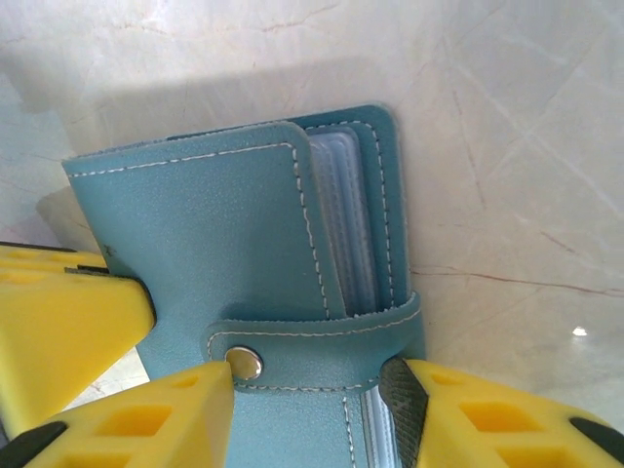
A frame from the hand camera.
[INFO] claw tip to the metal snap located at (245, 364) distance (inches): 0.7
